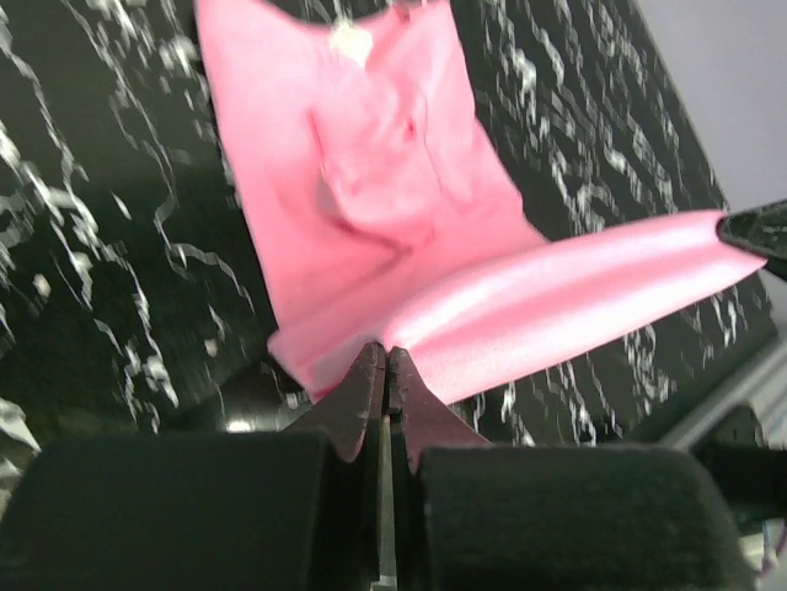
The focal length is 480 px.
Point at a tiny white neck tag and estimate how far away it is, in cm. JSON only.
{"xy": [353, 42], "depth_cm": 36.8}
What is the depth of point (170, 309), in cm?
27.4
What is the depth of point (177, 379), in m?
0.267
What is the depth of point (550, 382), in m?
0.393
